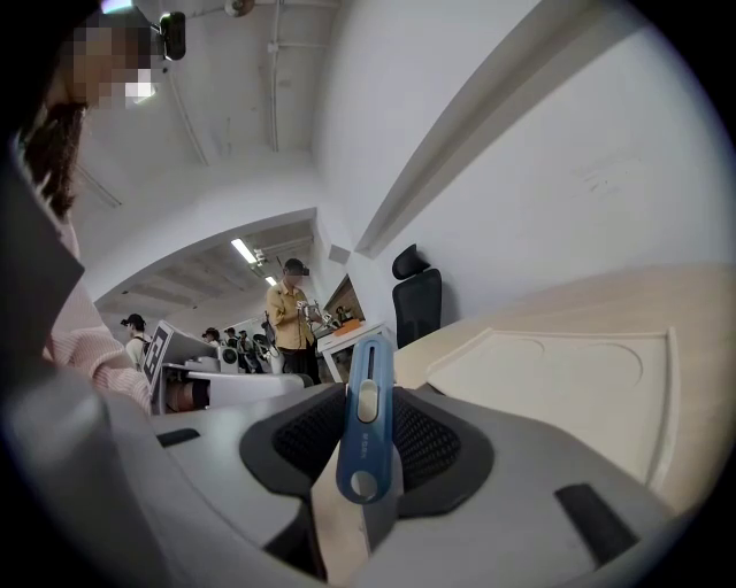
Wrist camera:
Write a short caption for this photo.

A gripper holds a blue utility knife in a busy white workspace.

Is it more than 20 centimetres from the camera to the slim blue plastic utility knife near x=365, y=442? Answer yes or no.

no

Is the surface at x=278, y=260 out past 200 centimetres from the camera? Answer yes or no.

yes

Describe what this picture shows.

A fisheye view from a gripper holding a blue utility knife beside a wooden table with a pale tray, with several people and work tables in a white-walled room behind.

How far would I have to move to get from the surface at x=476, y=374 to the slim blue plastic utility knife near x=365, y=442 in a straight line? Measure in centimeters. Leave out the unit.

16.4

How much farther from the viewer is the surface at x=468, y=270 than the surface at x=375, y=420? Measure in centimeters. Leave out the unit.

72.3

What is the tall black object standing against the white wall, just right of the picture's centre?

An office chair with a headrest

